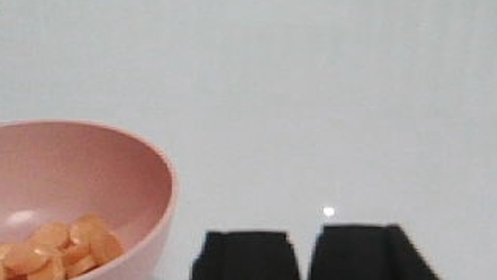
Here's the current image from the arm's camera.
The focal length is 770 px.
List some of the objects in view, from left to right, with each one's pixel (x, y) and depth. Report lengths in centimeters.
- orange carrot slice: [22, 258], 36.2 cm
- orange carrot slice: [50, 233], 38.1 cm
- orange carrot slice: [72, 254], 35.8 cm
- orange carrot slice: [83, 229], 38.6 cm
- orange carrot slice: [86, 263], 35.5 cm
- orange carrot slice: [105, 247], 36.2 cm

